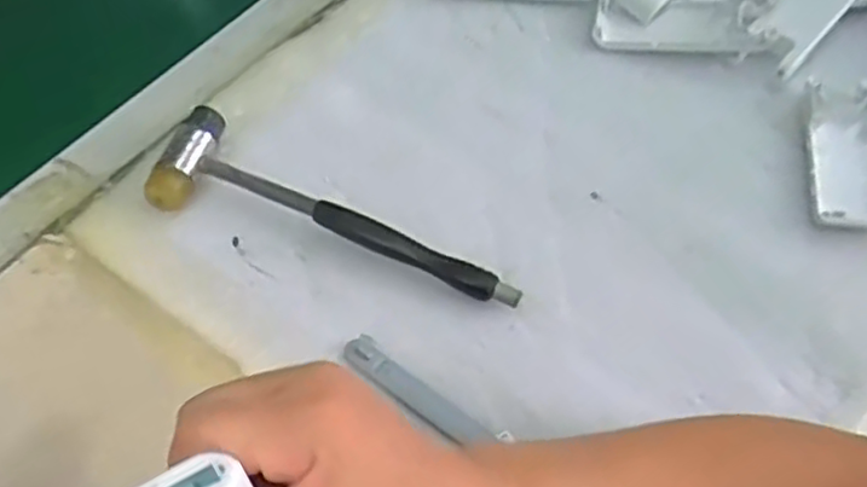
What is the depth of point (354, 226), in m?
0.412
